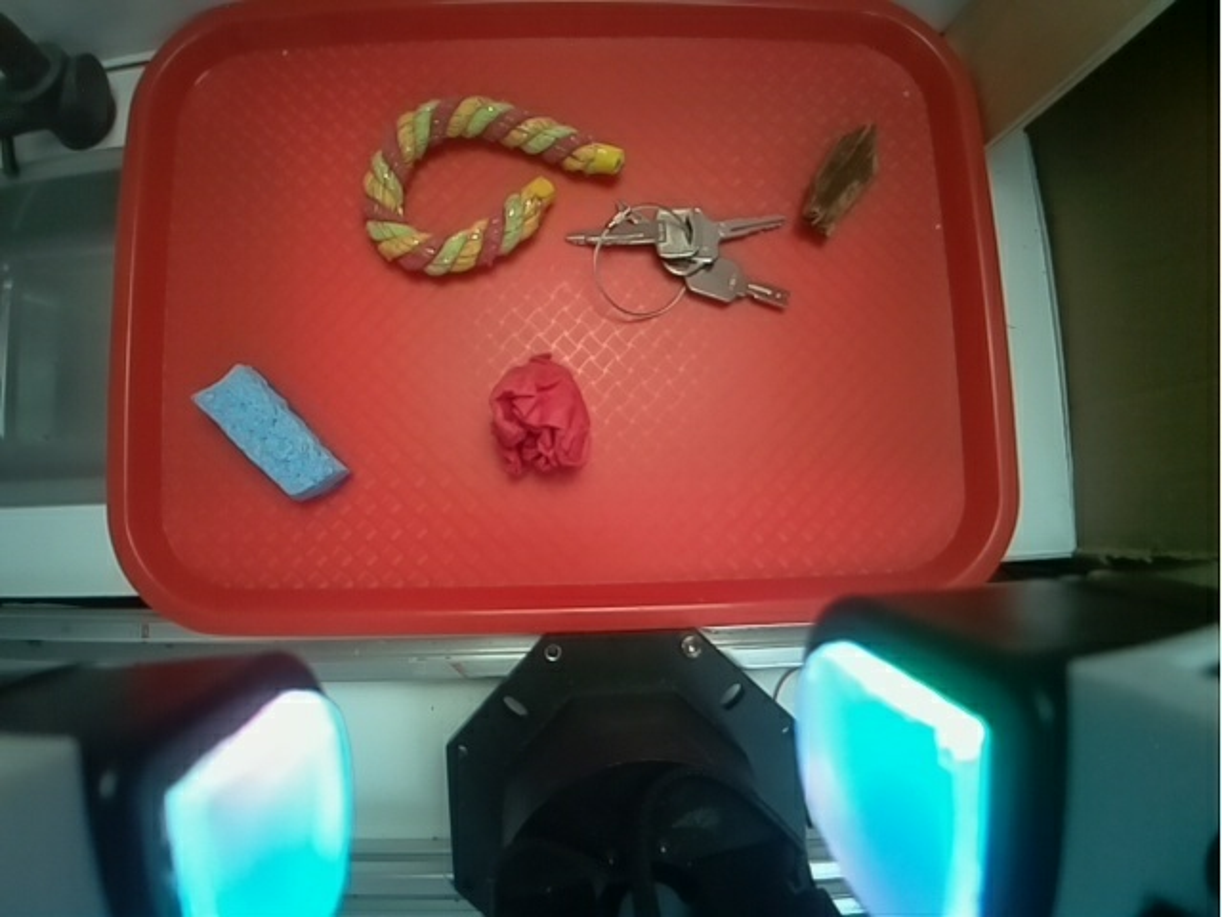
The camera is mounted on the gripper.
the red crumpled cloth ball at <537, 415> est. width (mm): 38
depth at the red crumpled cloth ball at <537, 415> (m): 0.24
